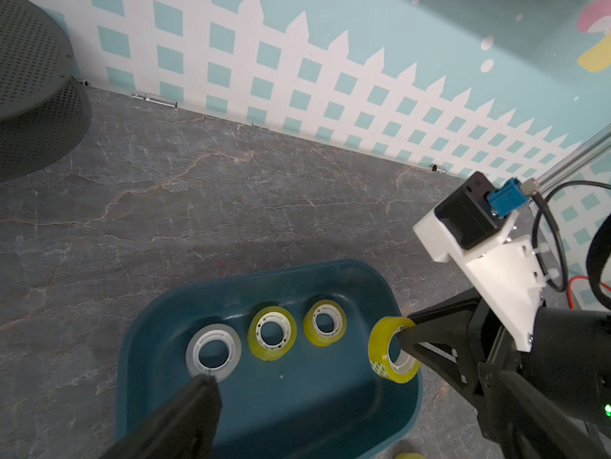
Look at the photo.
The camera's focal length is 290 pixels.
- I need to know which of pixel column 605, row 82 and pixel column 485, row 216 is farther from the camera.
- pixel column 605, row 82
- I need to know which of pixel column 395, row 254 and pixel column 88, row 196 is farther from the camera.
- pixel column 395, row 254
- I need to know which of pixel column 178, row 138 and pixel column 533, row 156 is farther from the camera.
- pixel column 533, row 156
